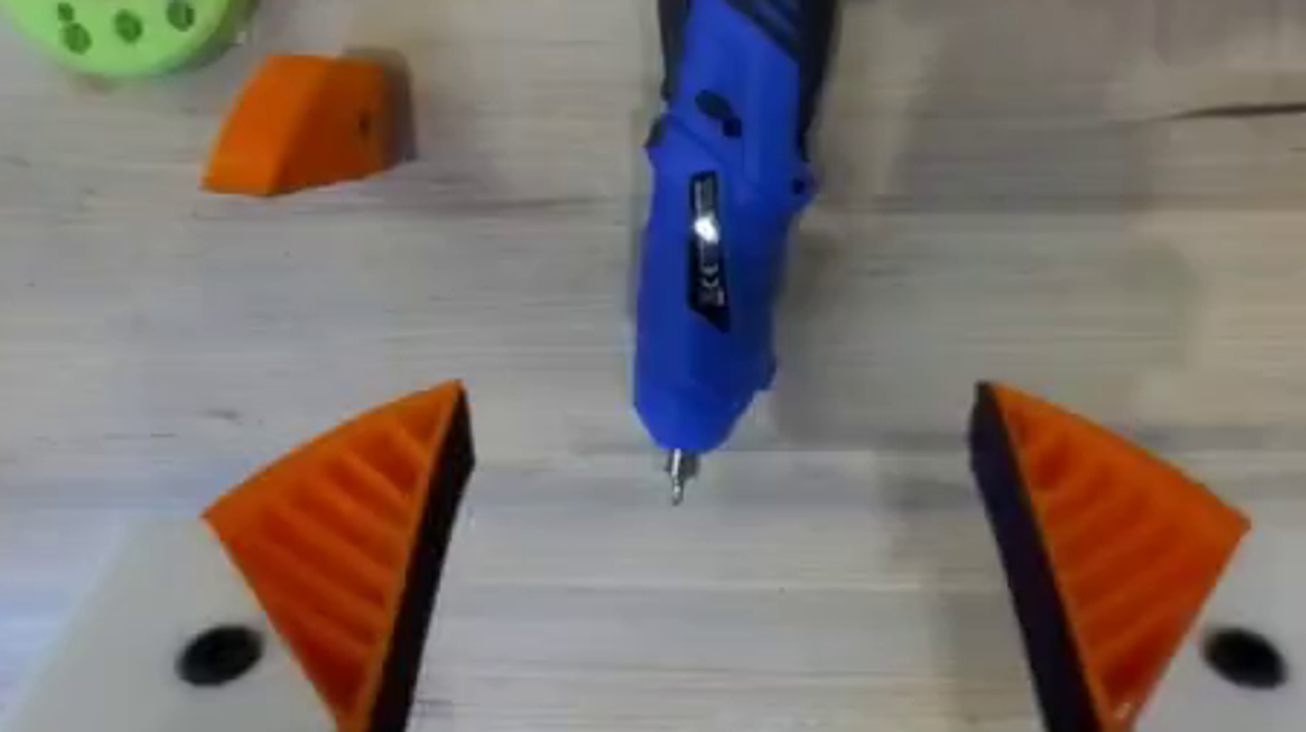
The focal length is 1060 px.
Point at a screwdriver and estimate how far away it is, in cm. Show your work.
Location: (722, 160)
Opposite edges: (649, 173), (811, 187)
Apparent size = √((811 - 649)² + (187 - 173)²) = 163 px
Actual size ≈ 5.2 cm
Distance = focal length × actual size / apparent size = 1060 × 5.2 / 163 = 33.8 cm
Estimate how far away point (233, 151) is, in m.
0.300
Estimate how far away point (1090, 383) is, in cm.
38.4
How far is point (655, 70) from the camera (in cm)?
36.5
